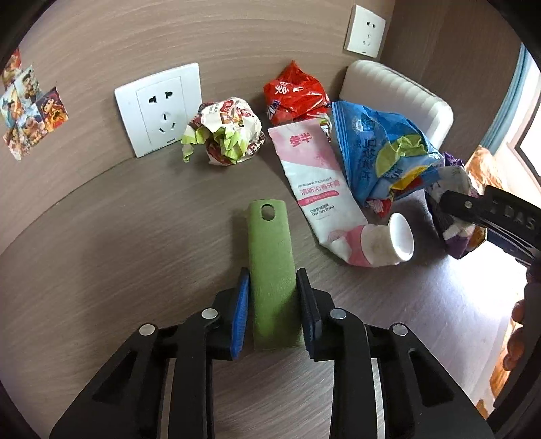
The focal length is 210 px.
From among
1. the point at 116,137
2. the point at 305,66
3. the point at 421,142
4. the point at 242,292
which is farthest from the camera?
the point at 305,66

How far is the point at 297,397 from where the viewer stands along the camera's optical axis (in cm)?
9.1

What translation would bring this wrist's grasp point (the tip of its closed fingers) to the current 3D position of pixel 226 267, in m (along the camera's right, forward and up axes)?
(-0.029, 0.003, 0.008)

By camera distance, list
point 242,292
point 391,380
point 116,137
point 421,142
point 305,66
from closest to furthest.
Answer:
point 391,380, point 242,292, point 421,142, point 116,137, point 305,66

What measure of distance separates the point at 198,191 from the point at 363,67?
0.930 ft

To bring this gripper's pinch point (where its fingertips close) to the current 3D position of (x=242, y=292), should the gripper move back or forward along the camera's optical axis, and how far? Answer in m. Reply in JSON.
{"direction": "back", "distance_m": 0.035}

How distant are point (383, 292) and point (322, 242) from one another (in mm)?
60

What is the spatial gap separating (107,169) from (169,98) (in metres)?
0.11

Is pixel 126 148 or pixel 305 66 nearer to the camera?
pixel 126 148

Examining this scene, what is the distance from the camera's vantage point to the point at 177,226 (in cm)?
14.7

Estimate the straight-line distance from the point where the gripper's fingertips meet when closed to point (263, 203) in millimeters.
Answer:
50

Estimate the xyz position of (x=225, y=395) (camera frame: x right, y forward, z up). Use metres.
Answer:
(-0.026, 0.089, -0.097)

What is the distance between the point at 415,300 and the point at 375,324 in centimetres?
4.3

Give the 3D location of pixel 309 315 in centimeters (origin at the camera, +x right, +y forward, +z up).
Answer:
(1.6, 8.0, -3.7)

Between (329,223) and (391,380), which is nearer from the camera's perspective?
(391,380)

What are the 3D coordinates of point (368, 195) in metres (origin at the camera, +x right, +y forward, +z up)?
(0.082, 0.160, 0.026)

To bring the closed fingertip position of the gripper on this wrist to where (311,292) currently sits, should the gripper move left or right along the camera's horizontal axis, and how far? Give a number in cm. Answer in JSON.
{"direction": "right", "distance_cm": 2.0}

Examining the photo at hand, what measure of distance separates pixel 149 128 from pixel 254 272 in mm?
179

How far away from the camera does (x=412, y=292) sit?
131 millimetres

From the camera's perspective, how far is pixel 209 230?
147 millimetres

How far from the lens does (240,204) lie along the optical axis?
162mm

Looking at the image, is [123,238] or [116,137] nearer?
[123,238]

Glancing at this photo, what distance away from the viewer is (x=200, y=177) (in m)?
0.18

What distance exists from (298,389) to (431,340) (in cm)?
11.1

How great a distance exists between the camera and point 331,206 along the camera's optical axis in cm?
16.3

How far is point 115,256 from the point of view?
12.8 cm

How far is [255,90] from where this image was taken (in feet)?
0.69
